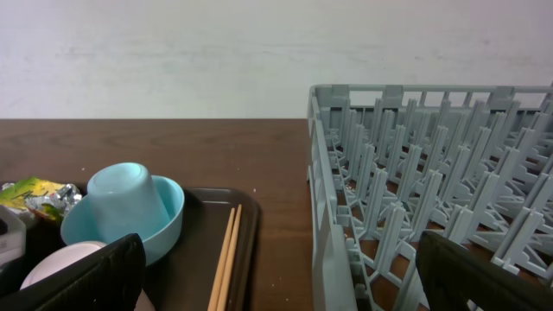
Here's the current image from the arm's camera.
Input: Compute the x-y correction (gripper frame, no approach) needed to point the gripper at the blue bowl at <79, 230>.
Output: 20.0 cm left; 11.8 cm down
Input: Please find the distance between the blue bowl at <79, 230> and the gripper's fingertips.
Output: 27.8 cm
